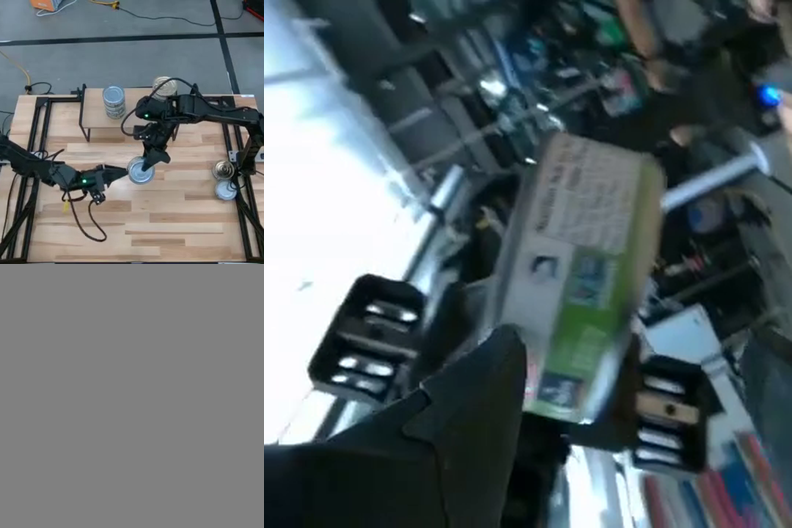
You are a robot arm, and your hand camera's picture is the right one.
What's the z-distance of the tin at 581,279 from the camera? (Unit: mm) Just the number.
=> 132
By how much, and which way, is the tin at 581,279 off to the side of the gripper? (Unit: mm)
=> 12 to the left
